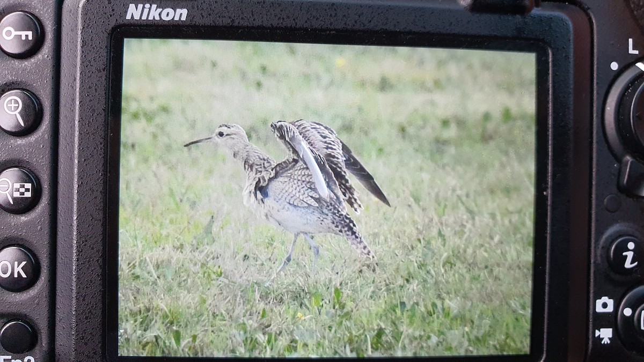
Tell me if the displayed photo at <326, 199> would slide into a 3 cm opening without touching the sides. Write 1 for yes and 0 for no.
0
